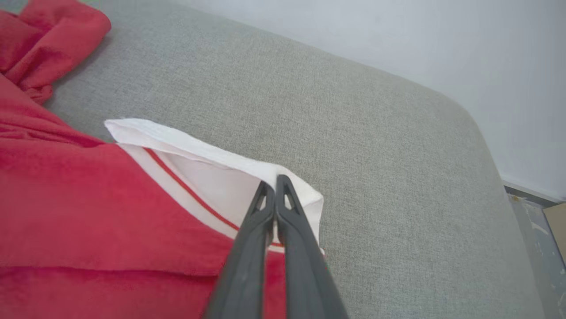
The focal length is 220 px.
At what distance from the camera does the spot at pixel (521, 42) appear, in meters?
Answer: 0.389
The spot at pixel (514, 198) or the spot at pixel (450, 246), which one's closer?
Answer: spot at pixel (450, 246)
Compute the norm of the vector from the spot at pixel (472, 299) to the spot at pixel (312, 157). In meters, please.
Answer: 0.194
Guess how far the spot at pixel (192, 68) is from the lens. In meters, please.
Answer: 0.223
Give me the direct distance from the spot at pixel (450, 246) to the spot at pixel (521, 42). In meters, please.
Answer: 0.480
Judge whether the spot at pixel (472, 299) lies more than 0.4 m away from the camera.
Answer: no
Has the spot at pixel (468, 290) got more than 0.1 m of space between it and the camera?
Answer: yes
Please tell me the depth of the spot at pixel (312, 157) as seen from the camera. In meters, please.
Answer: 0.207
